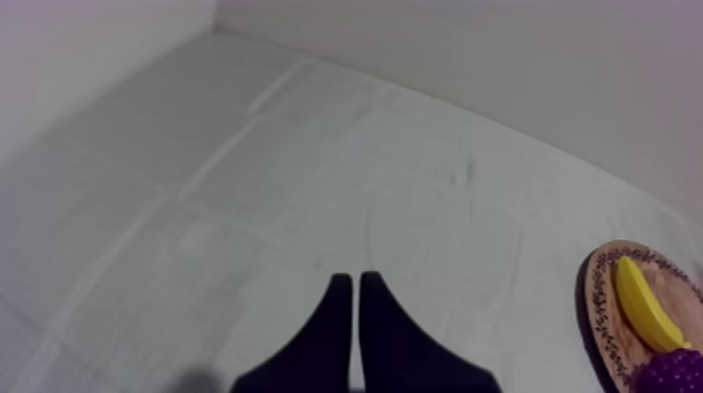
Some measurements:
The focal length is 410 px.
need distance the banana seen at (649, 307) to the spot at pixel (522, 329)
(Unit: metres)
Approximately 0.16 metres.

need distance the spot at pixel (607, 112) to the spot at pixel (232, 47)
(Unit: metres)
Approximately 0.66 metres.

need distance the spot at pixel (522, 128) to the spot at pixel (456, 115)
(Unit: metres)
Approximately 0.13 metres.

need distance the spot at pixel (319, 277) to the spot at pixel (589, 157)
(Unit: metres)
Approximately 0.56 metres.

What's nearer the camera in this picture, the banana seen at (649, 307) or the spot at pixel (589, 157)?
Looks like the banana seen at (649, 307).

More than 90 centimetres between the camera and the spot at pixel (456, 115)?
no

